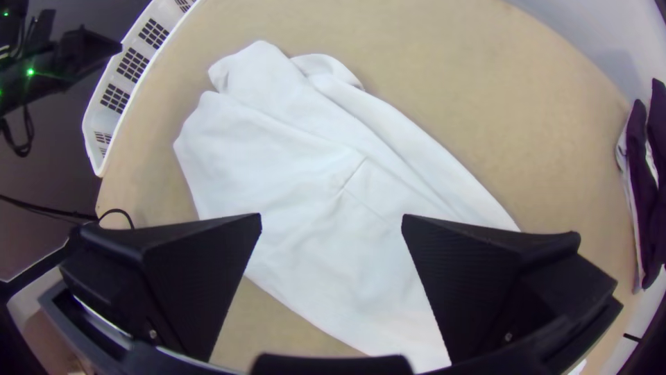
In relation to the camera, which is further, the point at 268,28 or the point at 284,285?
the point at 268,28

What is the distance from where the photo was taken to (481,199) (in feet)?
0.696

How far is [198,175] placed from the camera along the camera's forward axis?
274mm

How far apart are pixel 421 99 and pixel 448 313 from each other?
22.9cm

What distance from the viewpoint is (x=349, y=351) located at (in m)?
0.203

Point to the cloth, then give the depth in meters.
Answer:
(325, 180), 0.233 meters

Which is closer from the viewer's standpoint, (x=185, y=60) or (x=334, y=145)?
(x=334, y=145)

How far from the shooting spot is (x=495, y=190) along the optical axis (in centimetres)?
21.1

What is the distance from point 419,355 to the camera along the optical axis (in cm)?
18.5

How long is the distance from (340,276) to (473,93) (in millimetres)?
254

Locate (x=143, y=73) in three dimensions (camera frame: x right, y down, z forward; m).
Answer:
(-0.417, -0.187, 0.373)

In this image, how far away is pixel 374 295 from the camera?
0.704ft

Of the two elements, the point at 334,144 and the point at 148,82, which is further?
the point at 148,82

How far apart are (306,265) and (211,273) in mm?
186

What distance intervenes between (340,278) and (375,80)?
0.223 meters

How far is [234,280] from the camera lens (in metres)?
0.081

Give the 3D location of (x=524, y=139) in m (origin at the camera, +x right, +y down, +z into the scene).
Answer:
(0.224, -0.023, 0.214)

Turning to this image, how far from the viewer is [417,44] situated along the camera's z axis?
10.51 inches
